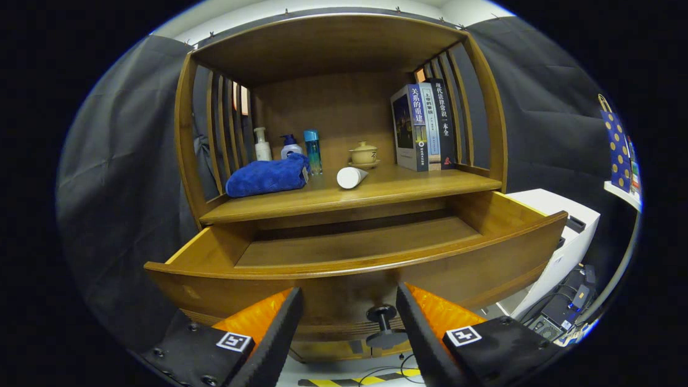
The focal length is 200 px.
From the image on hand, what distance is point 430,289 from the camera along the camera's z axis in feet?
0.473

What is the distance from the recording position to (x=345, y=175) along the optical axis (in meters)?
0.376

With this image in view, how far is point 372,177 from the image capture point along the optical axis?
1.563ft

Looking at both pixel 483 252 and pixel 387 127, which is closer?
pixel 483 252

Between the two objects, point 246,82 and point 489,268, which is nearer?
point 489,268

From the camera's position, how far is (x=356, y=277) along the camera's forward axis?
0.448 ft

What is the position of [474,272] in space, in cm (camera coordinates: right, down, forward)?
(11.8, 7.9, 14.1)

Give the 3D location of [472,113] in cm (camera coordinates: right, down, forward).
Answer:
(67.6, -50.9, 84.0)

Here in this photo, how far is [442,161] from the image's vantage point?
48.0cm

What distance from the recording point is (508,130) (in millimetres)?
952

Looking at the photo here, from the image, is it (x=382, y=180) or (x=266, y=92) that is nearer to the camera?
(x=382, y=180)

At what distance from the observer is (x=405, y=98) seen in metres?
0.467

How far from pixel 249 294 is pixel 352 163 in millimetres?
544

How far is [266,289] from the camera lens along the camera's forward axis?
5.46 inches

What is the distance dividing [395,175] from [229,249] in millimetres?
421

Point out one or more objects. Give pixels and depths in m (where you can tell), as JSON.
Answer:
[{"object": "white tube", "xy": [351, 177], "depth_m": 0.376}, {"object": "small lidded teacup", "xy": [364, 153], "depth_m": 0.584}, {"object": "cabinet", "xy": [342, 42]}, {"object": "folded blue towel", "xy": [267, 176], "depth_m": 0.423}]

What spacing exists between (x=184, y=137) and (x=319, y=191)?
0.980 feet

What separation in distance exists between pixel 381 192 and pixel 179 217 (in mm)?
1047
